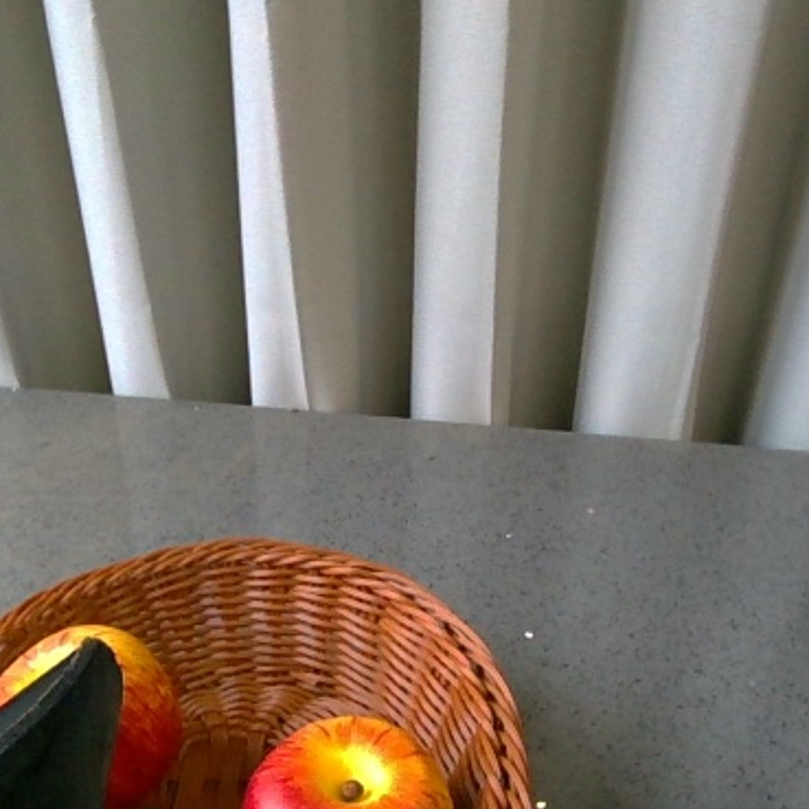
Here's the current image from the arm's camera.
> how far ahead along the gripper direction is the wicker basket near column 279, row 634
Roughly 25.1 centimetres.
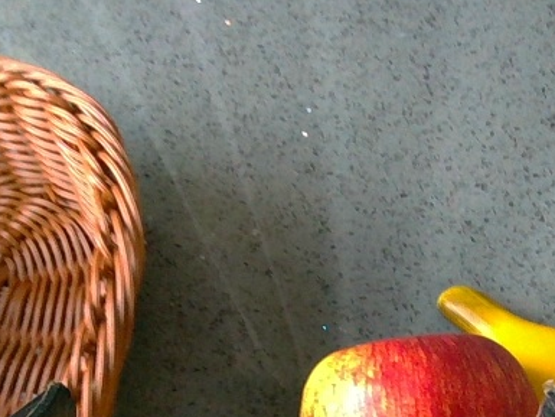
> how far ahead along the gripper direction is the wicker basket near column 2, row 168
Roughly 20.6 centimetres.
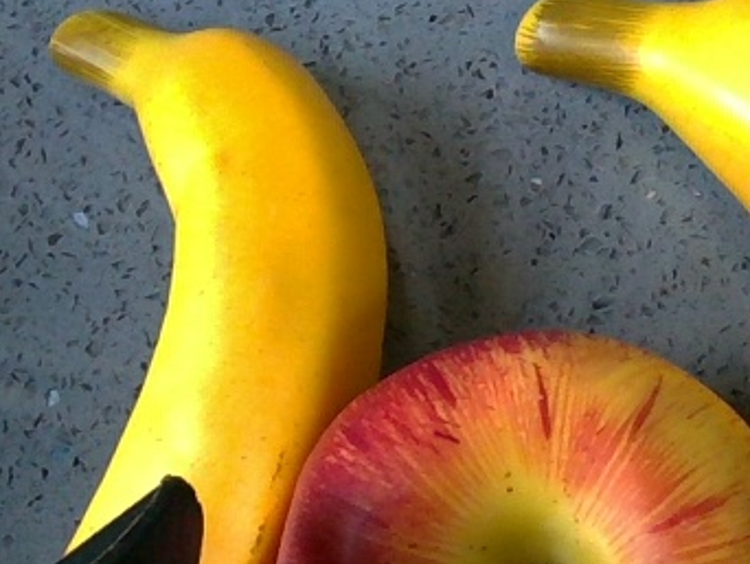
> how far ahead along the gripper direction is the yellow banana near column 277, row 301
Roughly 4.5 centimetres.
